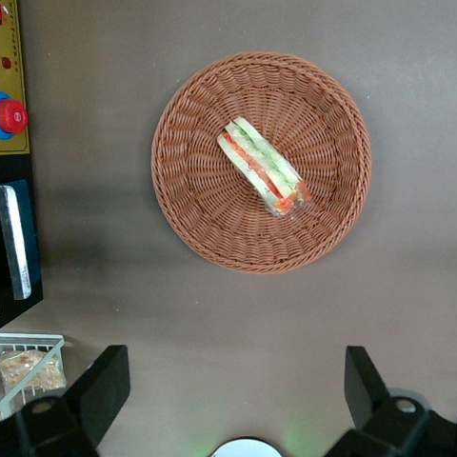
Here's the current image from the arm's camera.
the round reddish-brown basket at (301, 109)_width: 29.2 cm
